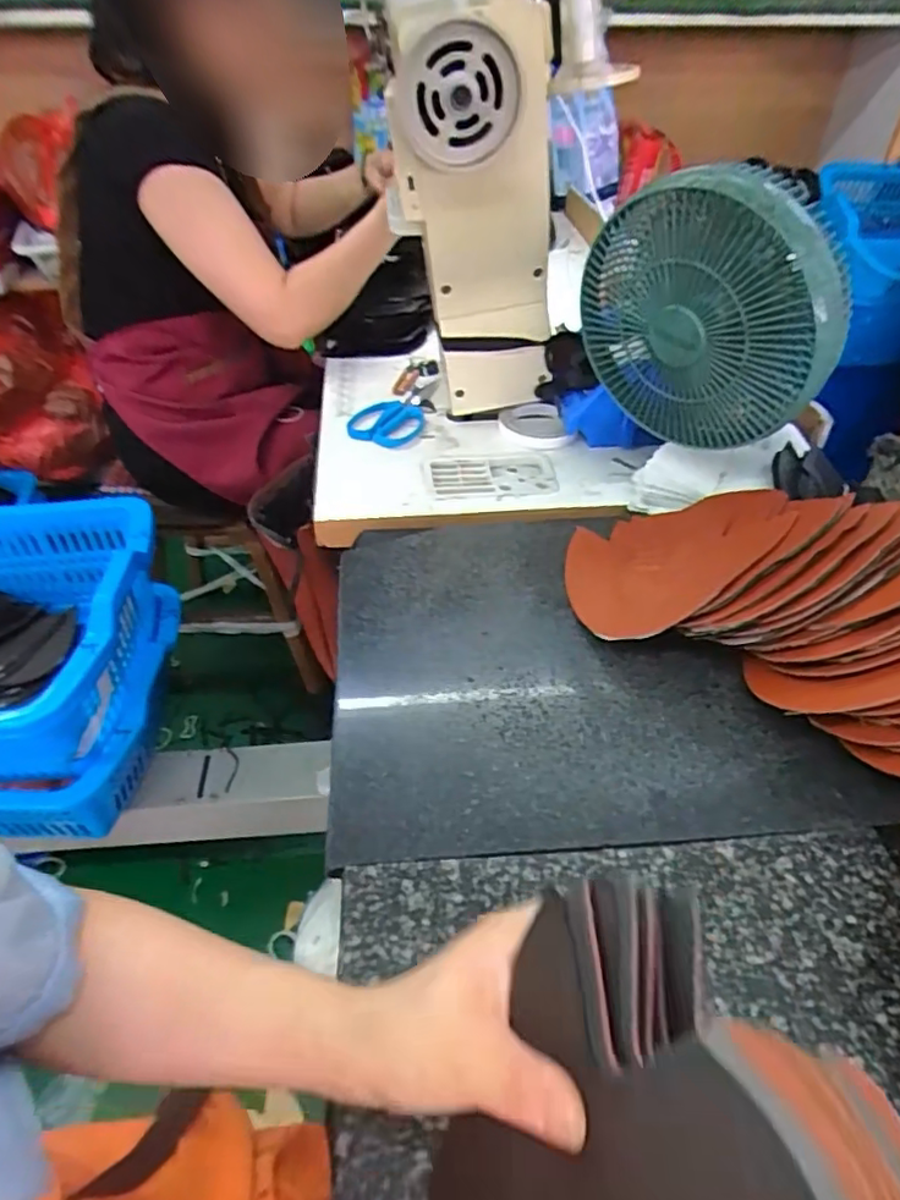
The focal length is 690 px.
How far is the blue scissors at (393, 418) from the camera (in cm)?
87.4
